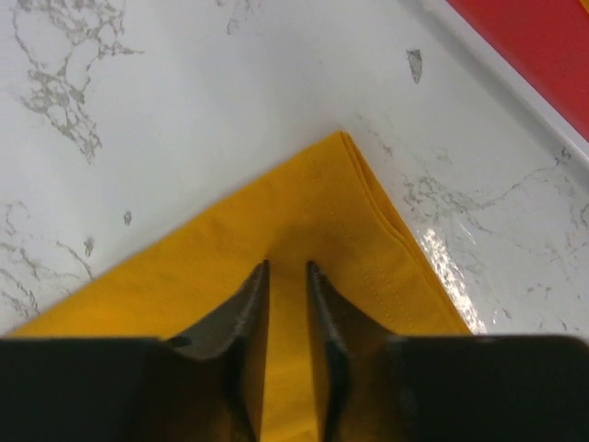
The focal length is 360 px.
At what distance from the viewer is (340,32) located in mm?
142

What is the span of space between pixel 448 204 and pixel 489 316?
0.05m

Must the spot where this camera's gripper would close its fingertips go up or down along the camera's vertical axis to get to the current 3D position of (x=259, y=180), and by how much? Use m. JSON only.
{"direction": "up", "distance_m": 0.038}

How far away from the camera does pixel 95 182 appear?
0.560ft

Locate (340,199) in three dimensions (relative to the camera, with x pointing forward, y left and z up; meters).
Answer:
(0.146, -0.019, 0.009)

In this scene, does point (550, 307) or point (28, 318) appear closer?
point (550, 307)

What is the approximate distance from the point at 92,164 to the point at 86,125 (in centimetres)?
1.8

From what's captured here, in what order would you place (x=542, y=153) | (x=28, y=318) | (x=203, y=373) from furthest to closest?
(x=28, y=318), (x=542, y=153), (x=203, y=373)

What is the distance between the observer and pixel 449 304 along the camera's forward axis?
145mm

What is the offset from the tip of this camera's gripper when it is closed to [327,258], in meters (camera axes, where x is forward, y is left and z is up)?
(0.004, -0.016, 0.005)

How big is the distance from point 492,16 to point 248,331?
124 mm

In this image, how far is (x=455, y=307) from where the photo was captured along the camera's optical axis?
145mm

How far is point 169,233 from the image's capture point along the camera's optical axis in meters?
0.17

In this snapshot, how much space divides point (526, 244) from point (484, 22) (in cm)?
8.2

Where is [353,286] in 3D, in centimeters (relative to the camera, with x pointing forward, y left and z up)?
(15.1, -2.6, -2.7)

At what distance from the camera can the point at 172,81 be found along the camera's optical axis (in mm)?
157

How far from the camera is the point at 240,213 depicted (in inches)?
6.14

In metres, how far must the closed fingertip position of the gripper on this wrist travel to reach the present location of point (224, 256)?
0.03

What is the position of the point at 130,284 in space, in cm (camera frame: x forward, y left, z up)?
(17.1, 7.8, -3.0)

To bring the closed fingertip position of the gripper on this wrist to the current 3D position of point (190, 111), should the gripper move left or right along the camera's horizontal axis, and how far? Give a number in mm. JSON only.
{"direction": "left", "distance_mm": 43}

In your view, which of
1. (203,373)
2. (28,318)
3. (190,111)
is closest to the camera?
(203,373)

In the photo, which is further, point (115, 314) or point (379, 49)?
point (115, 314)

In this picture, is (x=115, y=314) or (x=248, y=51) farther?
(x=115, y=314)

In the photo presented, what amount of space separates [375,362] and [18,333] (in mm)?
222

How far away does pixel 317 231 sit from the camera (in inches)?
5.96

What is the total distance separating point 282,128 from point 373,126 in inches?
1.47

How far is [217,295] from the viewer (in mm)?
164
